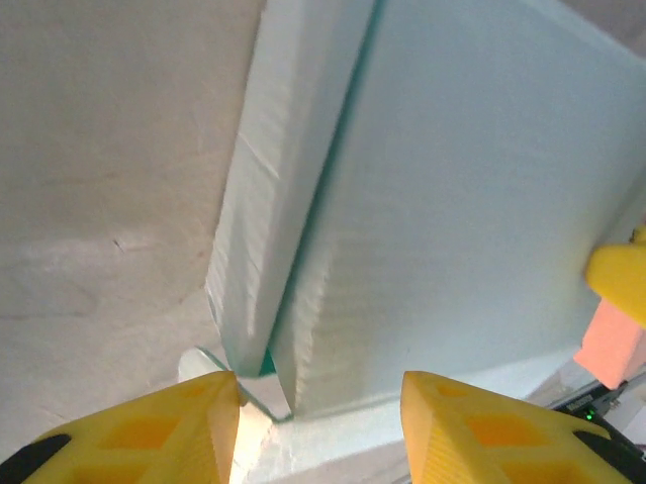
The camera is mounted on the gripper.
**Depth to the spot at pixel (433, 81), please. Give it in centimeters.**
7.9 centimeters

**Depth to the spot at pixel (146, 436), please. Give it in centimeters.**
7.0 centimeters

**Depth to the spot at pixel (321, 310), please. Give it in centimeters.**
8.8 centimeters

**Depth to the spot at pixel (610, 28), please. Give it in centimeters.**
16.1 centimeters

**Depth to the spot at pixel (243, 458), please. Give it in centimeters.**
10.0 centimeters

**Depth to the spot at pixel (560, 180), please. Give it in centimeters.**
11.6 centimeters

